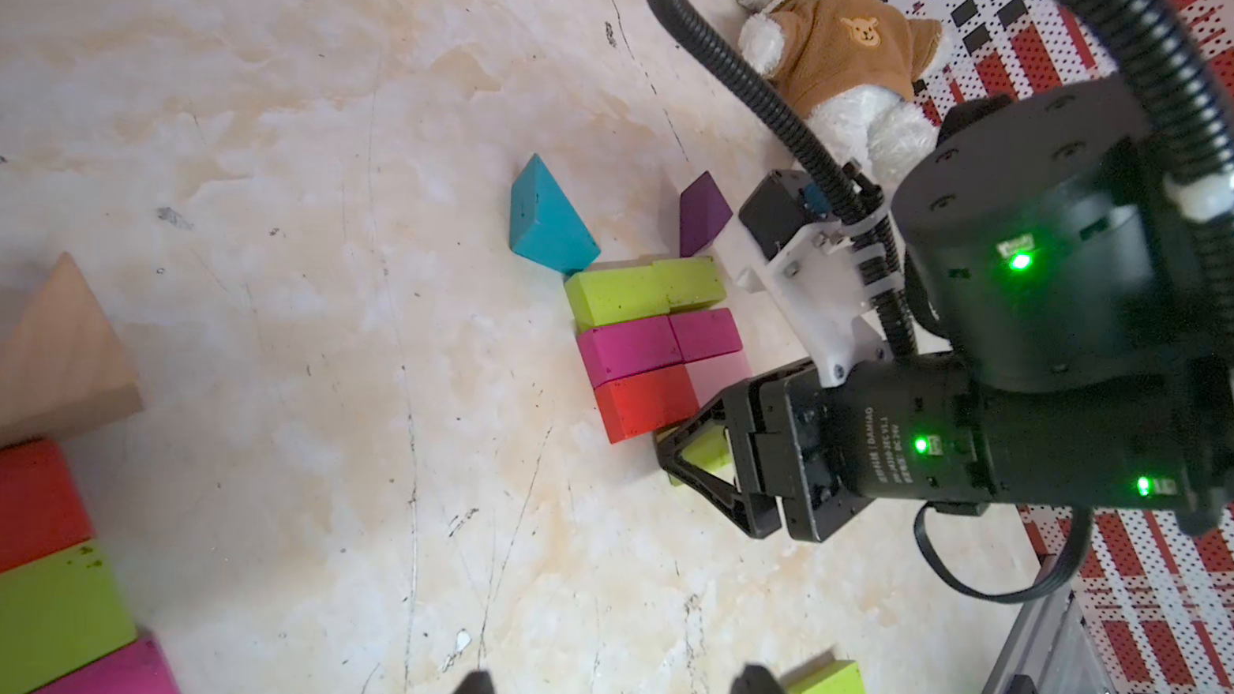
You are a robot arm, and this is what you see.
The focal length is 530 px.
With y measured upward from the image's bottom edge, is the y of the purple wedge seen at (701,212) greater than the y of the tan wedge seen at (48,364)?
Answer: yes
In a depth map from this camera where larger values mean farther, would the tan wedge seen at (48,364) have a larger value than the purple wedge seen at (701,212)?
Answer: no
If the gripper traveled in a straight line from the camera to each object, which trip would be longer, the tan wedge seen at (48,364) or the teal wedge seen at (546,216)?
Answer: the teal wedge
To crop the tan wedge seen at (48,364) out of the photo while keeping the purple wedge seen at (701,212), which edge should you trim from: bottom or top?
Answer: bottom
To guard the tan wedge seen at (48,364) against a sideways collision with the teal wedge seen at (546,216), on which side of the tan wedge seen at (48,364) should a bumper go, right or left?
Answer: right
If the camera image is displayed rotated a half-turn, which side, left or right, would the tan wedge seen at (48,364) be on relative to the purple wedge seen at (701,212)?
Answer: right
